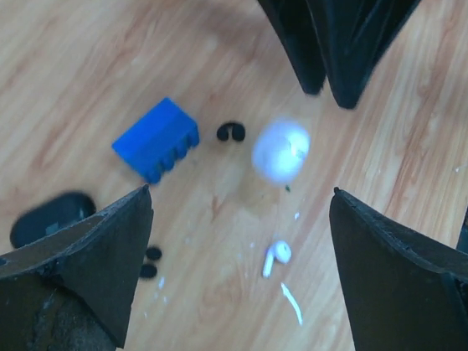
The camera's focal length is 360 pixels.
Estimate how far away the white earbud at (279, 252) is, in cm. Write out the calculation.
Physical span ≈ 2.6 cm
Edge pixels: (263, 265), (289, 246)
Span in the image = √((289 - 263)² + (265 - 246)²) = 32 px
Distance from the camera = focal length · physical span / span in the image = 360 · 2.6 / 32 = 29.2 cm
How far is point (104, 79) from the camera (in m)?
0.36
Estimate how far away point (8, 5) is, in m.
0.38
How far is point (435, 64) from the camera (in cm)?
38.9
